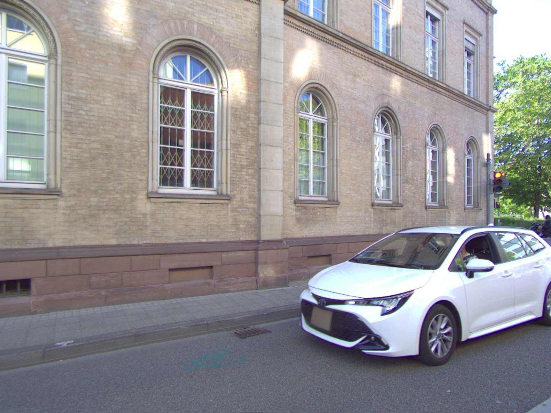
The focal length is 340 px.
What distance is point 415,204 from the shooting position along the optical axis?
37.3ft

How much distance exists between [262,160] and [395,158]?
5.53 metres

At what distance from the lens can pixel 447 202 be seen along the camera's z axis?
12846 mm

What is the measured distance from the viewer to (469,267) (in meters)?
4.34

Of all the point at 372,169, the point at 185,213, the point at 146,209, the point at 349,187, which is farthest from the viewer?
the point at 372,169

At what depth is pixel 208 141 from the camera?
22.7 ft

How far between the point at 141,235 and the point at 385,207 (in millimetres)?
7190

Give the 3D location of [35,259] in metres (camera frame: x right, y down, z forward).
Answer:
(-3.58, 0.76, 4.92)

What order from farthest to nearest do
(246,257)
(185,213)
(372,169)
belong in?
(372,169), (246,257), (185,213)

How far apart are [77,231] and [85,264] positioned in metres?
0.53

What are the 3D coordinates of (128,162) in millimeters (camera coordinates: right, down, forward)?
(-2515, -730, 5708)

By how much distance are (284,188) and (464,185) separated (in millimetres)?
10580

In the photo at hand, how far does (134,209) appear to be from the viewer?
5.76 m

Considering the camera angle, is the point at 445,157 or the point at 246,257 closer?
the point at 246,257

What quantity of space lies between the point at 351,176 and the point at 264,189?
10.7 feet

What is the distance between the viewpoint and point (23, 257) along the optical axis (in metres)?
4.88

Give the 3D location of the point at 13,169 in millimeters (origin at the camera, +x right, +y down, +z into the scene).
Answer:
(-4320, -584, 5411)

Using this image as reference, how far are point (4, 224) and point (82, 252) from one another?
1.12m

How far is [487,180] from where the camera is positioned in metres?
14.5

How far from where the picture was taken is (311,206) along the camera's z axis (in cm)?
830

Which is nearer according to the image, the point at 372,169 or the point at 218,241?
the point at 218,241

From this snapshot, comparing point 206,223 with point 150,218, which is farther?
point 206,223

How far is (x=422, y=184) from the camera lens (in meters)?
11.7
